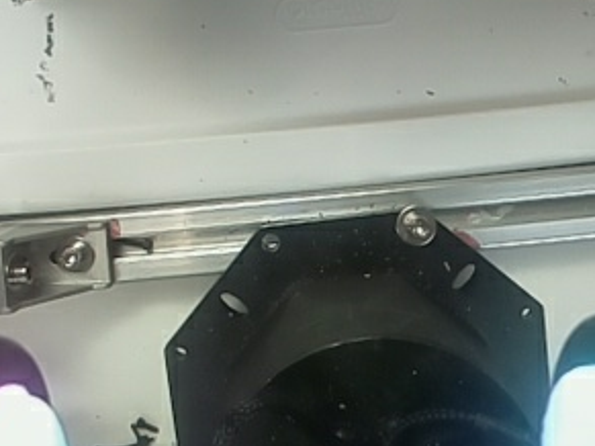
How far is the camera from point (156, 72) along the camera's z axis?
276 millimetres

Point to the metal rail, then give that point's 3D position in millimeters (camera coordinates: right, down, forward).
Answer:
(514,224), at (90, 1, 285)

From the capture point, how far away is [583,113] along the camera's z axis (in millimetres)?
278

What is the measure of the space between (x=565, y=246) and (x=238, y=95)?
152mm

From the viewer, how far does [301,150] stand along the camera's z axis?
279mm

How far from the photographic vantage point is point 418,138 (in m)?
0.279

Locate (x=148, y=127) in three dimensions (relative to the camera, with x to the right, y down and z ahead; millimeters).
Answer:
(-62, -39, 278)

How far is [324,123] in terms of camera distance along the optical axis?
27.8cm

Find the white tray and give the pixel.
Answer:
[332, 84]

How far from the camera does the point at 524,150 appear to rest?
27.9 centimetres

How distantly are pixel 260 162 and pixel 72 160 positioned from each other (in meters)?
0.079

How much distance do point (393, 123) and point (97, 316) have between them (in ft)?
0.502

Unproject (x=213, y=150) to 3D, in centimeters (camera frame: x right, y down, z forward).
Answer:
(-3.5, -3.0, 27.8)

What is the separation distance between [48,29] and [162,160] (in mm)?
74

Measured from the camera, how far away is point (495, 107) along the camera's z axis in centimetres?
27.8

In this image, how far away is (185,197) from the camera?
0.919 feet
